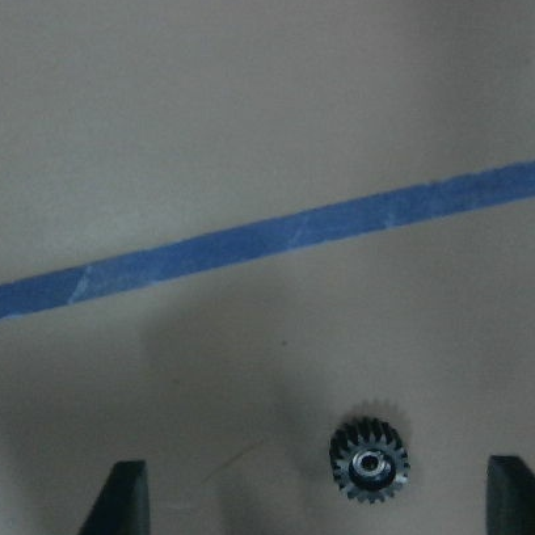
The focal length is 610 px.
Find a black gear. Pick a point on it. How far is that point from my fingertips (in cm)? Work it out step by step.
Where the fingertips would meet: pixel (314, 476), depth ≈ 16.0 cm
Black gear: pixel (370, 464), depth ≈ 18.0 cm
Forward = object depth − fingertip depth = 18.0 − 16.0 = 2.0 cm
Right of the fingertips ≈ 1.8 cm
Down from the fingertips ≈ 0.4 cm
Distance = √(forward² + right² + down²) = √(2.0² + 1.8² + 0.4²) = 2.7 cm
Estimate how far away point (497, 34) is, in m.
0.158
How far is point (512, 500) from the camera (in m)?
0.131
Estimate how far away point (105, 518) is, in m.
0.120
